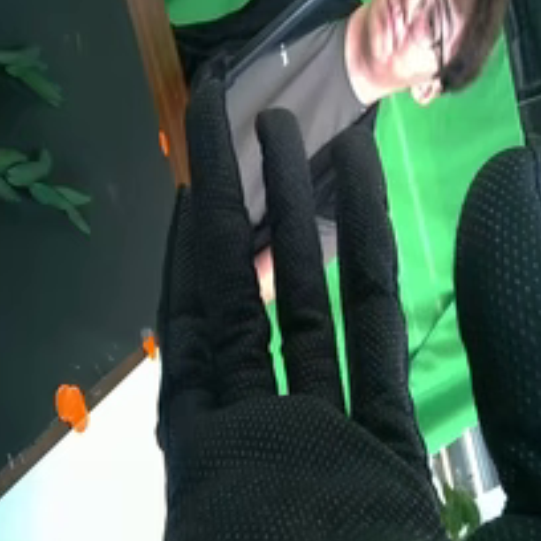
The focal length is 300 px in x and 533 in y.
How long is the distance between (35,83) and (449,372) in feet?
5.560

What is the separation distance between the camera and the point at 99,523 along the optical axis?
196mm

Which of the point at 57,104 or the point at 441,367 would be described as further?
the point at 441,367

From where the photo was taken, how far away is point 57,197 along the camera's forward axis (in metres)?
0.216

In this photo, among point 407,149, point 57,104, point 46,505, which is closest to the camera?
point 46,505

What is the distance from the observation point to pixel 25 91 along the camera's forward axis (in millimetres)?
216

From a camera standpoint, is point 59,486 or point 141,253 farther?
point 141,253

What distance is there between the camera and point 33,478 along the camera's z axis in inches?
6.58

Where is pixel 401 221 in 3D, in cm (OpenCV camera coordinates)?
(63.4, -13.4, 141.3)

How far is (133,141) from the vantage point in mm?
327

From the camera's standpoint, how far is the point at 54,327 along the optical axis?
0.197 m

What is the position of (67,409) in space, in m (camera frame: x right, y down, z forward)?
(-0.127, 0.049, 0.193)

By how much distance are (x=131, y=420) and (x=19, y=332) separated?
0.084 metres

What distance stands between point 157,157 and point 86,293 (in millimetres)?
167

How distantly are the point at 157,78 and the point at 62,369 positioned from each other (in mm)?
293

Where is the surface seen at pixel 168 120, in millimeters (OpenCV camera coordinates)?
(-143, -119, 425)

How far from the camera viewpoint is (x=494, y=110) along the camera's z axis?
1255mm

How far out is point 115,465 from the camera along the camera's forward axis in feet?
0.710

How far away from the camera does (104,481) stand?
0.206m

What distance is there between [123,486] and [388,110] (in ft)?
4.587

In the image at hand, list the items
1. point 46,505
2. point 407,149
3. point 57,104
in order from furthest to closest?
1. point 407,149
2. point 57,104
3. point 46,505

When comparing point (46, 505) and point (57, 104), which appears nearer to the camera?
point (46, 505)

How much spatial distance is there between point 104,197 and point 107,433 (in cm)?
11.5
